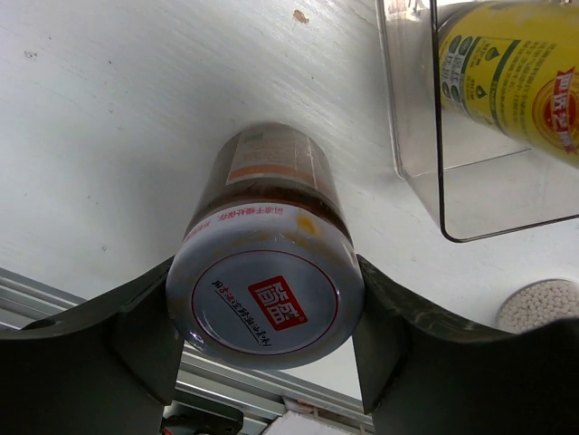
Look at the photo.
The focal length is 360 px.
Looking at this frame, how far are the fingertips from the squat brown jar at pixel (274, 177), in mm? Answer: About 47 mm.
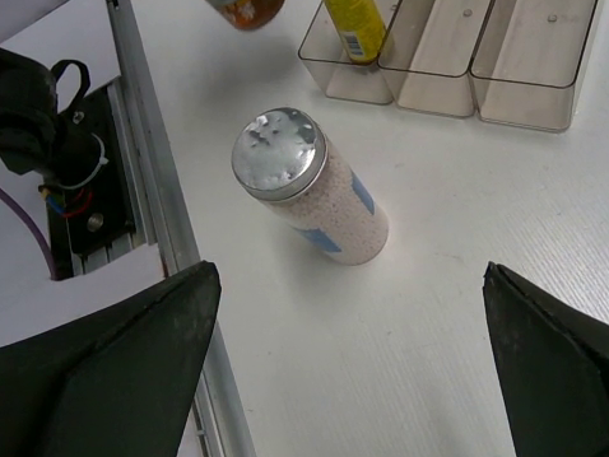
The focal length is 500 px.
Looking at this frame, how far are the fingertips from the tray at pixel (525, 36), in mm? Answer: About 380 mm.
